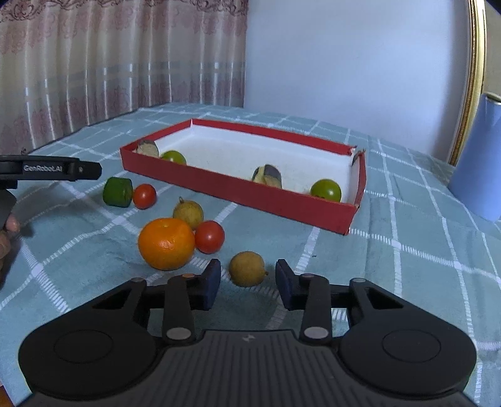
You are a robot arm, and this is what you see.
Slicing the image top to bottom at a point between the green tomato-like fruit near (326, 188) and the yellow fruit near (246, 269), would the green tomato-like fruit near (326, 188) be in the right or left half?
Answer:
right
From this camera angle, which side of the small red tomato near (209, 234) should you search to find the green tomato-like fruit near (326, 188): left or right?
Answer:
right
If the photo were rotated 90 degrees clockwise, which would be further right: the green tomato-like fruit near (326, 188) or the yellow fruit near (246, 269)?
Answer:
the green tomato-like fruit
